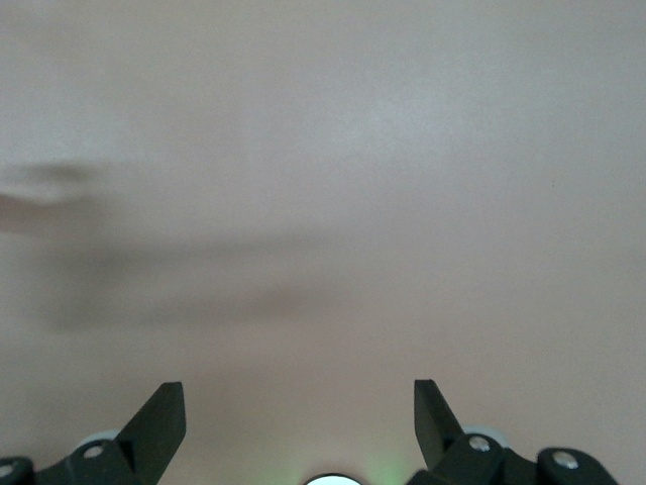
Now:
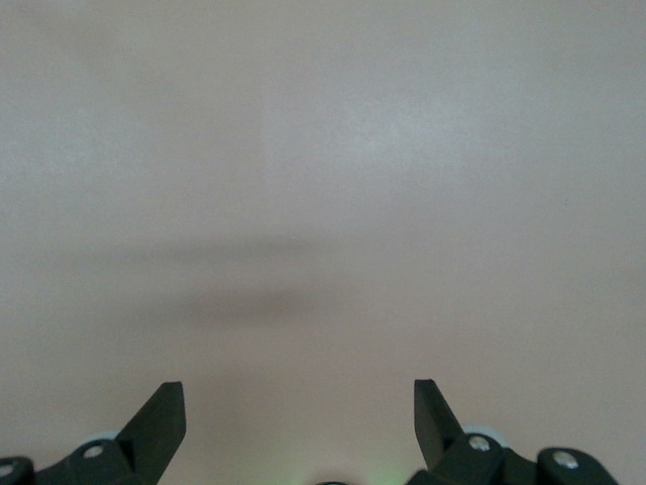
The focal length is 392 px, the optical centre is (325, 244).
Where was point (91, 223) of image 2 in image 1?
[76, 225]
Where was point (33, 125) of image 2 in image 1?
[12, 129]
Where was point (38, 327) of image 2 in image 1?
[31, 331]
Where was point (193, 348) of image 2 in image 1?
[185, 345]
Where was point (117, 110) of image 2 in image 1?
[95, 110]
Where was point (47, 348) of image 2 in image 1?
[41, 351]
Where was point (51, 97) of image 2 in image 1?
[28, 99]
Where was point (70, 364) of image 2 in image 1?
[64, 366]
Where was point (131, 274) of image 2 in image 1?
[119, 274]
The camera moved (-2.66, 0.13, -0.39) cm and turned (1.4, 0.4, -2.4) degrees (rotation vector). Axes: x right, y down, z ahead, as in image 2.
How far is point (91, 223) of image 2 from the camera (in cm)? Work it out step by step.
Same point in image 1: (76, 225)
Lens distortion: small
With the camera's turn undone = (76, 225) rotated by (-1.4, -0.4, 2.4) degrees = (73, 224)
Shift in x = 73 - 91 = -18 px
Pixels from centre = 73 - 325 = -252 px
Depth = (focal length × move right - pixels from centre × move ahead) / shift = (392 × (-2.66) - (-252) × (-0.39)) / (-18) = (-1042.72 - 98.28) / (-18) = -1141 / (-18) = 63.4 cm
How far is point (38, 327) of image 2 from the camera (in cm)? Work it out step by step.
Same point in image 1: (31, 331)
Lens distortion: small
With the camera's turn undone = (31, 331) rotated by (-1.4, -0.4, 2.4) degrees = (21, 329)
Shift in x = 21 - 38 = -17 px
Pixels from centre = 21 - 325 = -304 px
Depth = (focal length × move right - pixels from centre × move ahead) / shift = (392 × (-2.66) - (-304) × (-0.39)) / (-17) = (-1042.72 - 118.56) / (-17) = -1161.28 / (-17) = 68.3 cm
